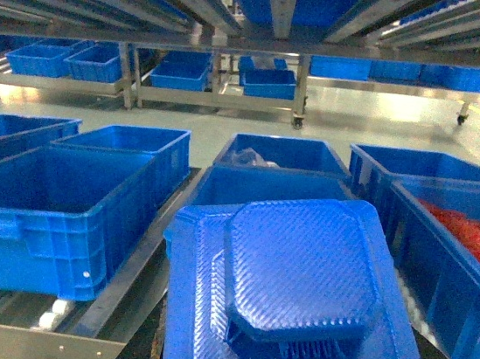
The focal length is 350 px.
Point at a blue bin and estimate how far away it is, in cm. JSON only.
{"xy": [288, 323], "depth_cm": 5.7}
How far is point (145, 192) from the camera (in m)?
0.851
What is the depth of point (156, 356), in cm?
6.5
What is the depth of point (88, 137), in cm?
115.0
